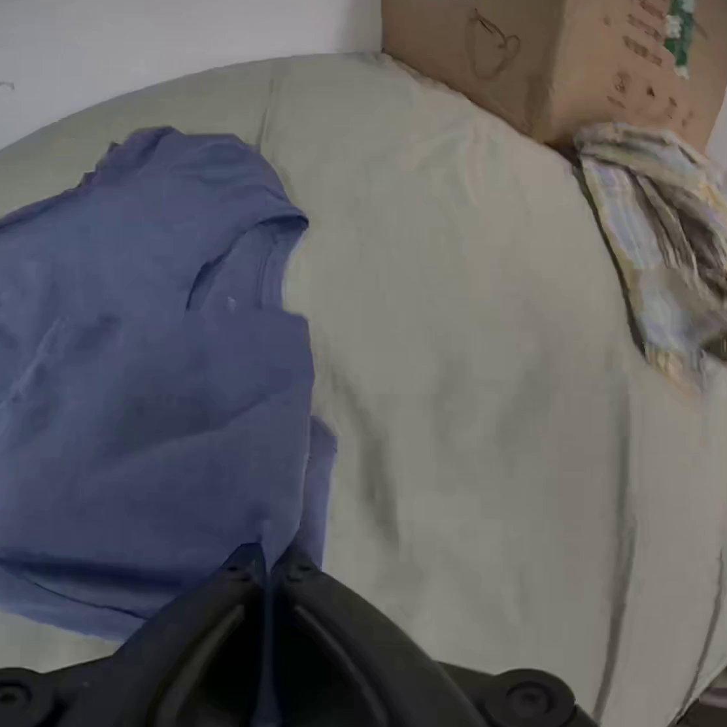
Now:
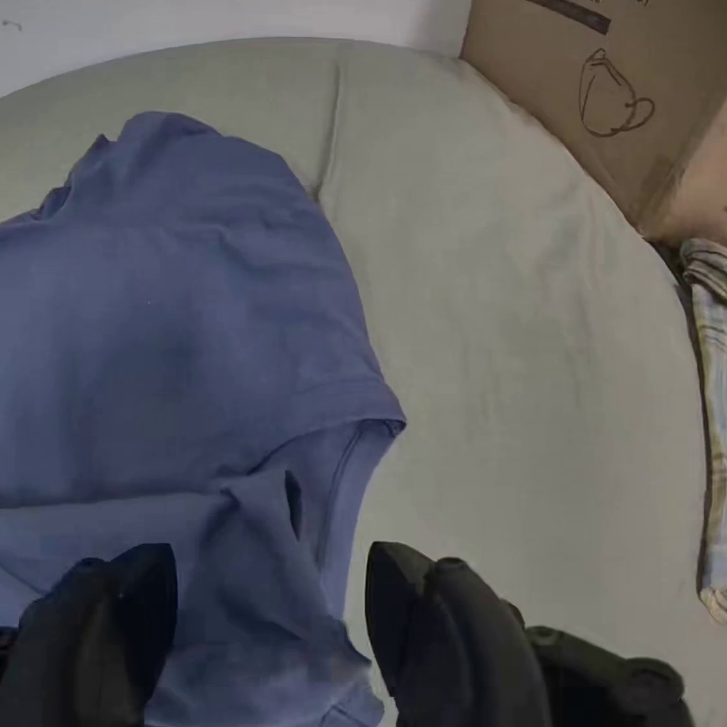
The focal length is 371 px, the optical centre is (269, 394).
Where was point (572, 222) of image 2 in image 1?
[458, 140]
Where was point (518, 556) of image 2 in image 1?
[414, 303]
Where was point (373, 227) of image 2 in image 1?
[294, 164]
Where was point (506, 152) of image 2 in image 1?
[406, 108]
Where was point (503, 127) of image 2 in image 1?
[408, 94]
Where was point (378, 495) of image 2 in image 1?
[300, 277]
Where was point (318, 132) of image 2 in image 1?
[258, 122]
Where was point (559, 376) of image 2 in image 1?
[435, 215]
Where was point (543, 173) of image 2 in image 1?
[438, 116]
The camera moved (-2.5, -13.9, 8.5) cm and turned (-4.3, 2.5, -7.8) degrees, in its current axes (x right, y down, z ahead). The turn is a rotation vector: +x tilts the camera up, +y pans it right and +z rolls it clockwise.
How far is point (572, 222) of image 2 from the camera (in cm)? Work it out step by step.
In image 1: (458, 140)
Lens distortion: too large to triangulate
Depth by eye: about 24.1 cm
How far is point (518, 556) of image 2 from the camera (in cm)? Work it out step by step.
In image 1: (414, 303)
Lens distortion: too large to triangulate
Depth by eye: about 13.9 cm
